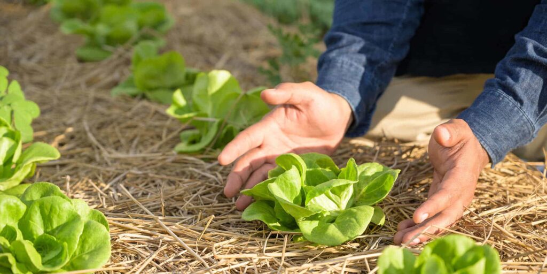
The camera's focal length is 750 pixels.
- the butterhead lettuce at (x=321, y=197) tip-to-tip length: 190 millimeters.
